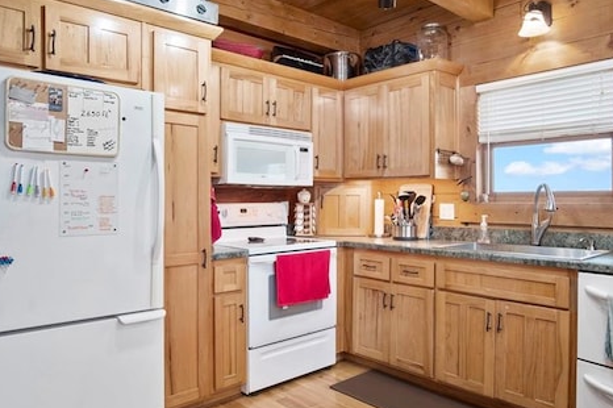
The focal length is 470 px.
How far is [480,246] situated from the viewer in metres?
3.15

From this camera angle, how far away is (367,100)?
11.7ft

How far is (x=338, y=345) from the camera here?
336cm

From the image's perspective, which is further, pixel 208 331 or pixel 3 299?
pixel 208 331

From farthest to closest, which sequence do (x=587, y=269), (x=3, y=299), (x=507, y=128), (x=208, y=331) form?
(x=507, y=128) > (x=208, y=331) > (x=587, y=269) > (x=3, y=299)

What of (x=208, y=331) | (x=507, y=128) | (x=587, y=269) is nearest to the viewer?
(x=587, y=269)

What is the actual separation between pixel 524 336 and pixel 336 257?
50.0 inches

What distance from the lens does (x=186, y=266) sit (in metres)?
2.52

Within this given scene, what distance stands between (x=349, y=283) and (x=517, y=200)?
4.15 feet

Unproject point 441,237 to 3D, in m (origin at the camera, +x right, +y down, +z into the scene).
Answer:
(0.98, 0.24, 3.43)

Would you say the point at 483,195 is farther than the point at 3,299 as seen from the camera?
Yes

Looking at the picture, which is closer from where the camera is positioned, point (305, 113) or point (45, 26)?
point (45, 26)

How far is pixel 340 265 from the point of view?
3359 millimetres

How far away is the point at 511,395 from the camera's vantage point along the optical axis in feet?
8.29

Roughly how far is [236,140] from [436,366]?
6.06ft

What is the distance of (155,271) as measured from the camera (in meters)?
2.18

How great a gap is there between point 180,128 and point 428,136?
166 cm

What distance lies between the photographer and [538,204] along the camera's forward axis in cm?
298

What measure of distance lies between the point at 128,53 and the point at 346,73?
1.89 m

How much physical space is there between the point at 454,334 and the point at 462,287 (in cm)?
29

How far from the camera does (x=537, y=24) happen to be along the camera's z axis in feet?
9.30

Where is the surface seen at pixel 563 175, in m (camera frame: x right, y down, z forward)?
(1.61, -0.18, 2.95)

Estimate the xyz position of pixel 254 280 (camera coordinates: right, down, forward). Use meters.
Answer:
(-0.31, 0.46, 2.83)
